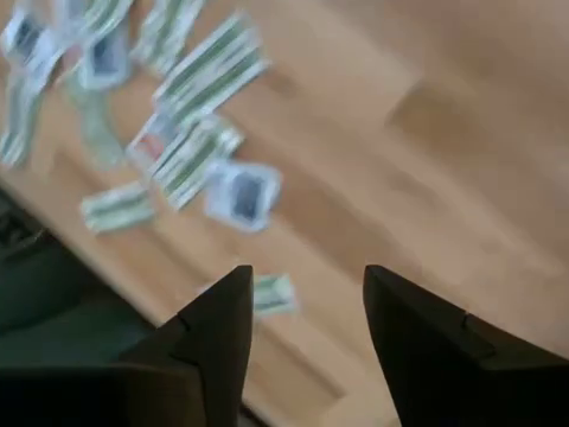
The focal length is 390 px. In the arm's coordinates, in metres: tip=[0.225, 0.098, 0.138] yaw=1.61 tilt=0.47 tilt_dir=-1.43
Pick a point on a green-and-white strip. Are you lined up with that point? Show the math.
Green-and-white strip: at (168, 23)
Going straight down, the gripper lands at: (405, 158)
Gap right in the image ≈ -0.161 m
Gap up in the image ≈ 0.076 m
Image right, in the arm's axes = (cos(yaw), sin(yaw)) = (cos(1.61), sin(1.61)) = (-0.039, 0.999)
Image up, in the arm's axes = (-sin(yaw), cos(yaw)) = (-0.999, -0.039)
Move = gap right * image right + gap up * image up = -0.161 * (-0.039, 0.999) + 0.076 * (-0.999, -0.039) = (-0.070, -0.164) m
Goal = tip + move = (0.225, 0.098) + (-0.070, -0.164) = (0.155, -0.066) m
Length of the move = sqrt((-0.070)^2 + (-0.164)^2) = 0.178 m
Lined up (within 0.02 m)? 0.178 >= 0.02, so no
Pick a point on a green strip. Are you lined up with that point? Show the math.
Green strip: at (211, 144)
Going straight down, the gripper lands at: (405, 158)
Gap right in the image ≈ -0.133 m
Gap up in the image ≈ -0.003 m
Image right, in the arm's axes = (cos(yaw), sin(yaw)) = (cos(1.61), sin(1.61)) = (-0.039, 0.999)
Image up, in the arm's axes = (-sin(yaw), cos(yaw)) = (-0.999, -0.039)
Move = gap right * image right + gap up * image up = -0.133 * (-0.039, 0.999) + (-0.003) * (-0.999, -0.039) = (0.008, -0.133) m
Goal = tip + move = (0.225, 0.098) + (0.008, -0.133) = (0.233, -0.035) m
Length of the move = sqrt(0.008^2 + (-0.133)^2) = 0.133 m
Lined up (within 0.02 m)? 0.133 >= 0.02, so no
